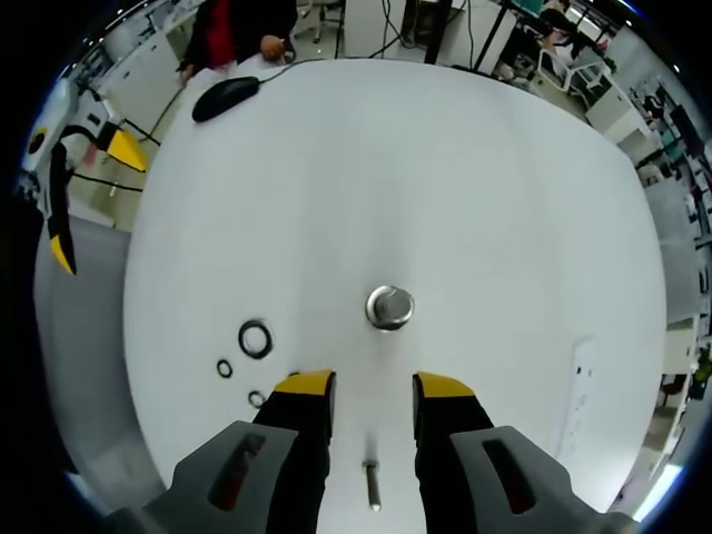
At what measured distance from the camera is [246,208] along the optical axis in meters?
0.206

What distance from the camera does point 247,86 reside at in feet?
0.727

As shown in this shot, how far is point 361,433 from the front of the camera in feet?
0.564

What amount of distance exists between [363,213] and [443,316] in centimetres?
11.5

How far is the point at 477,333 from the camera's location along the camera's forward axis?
19.1 centimetres

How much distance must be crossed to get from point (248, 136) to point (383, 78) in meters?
0.200

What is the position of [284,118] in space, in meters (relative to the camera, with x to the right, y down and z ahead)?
(-0.095, -0.185, 0.229)

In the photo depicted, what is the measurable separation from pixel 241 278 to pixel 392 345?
144 millimetres

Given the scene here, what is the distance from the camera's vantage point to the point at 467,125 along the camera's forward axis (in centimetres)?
23.7

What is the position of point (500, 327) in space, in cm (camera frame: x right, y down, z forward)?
(12.9, 5.2, 19.2)

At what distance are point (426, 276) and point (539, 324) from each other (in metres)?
0.139

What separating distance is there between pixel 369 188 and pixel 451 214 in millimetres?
81

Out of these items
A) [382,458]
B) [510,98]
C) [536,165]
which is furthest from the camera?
[510,98]

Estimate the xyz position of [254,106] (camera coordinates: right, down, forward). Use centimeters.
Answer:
(-14.7, -22.3, 23.5)

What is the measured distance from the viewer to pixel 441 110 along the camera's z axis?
0.786ft

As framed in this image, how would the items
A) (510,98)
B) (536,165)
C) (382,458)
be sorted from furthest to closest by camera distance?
1. (510,98)
2. (536,165)
3. (382,458)

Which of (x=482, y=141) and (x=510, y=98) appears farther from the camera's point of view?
(x=510, y=98)

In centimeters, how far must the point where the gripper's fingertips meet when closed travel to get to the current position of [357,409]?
7.5

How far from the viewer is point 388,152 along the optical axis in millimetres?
222

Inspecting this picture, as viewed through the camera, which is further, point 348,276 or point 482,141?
point 482,141

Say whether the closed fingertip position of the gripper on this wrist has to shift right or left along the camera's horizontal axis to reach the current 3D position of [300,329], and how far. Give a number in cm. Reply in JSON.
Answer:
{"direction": "left", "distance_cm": 5.6}

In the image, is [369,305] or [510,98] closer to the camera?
[369,305]

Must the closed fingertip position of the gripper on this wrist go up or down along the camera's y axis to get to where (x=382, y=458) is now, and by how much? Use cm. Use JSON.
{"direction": "down", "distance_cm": 10.9}

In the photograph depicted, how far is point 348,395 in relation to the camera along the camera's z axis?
0.586ft

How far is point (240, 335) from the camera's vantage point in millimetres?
184

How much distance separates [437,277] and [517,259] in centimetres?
9.5

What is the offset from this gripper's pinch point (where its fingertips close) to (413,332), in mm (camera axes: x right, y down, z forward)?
(38, -12, 65)
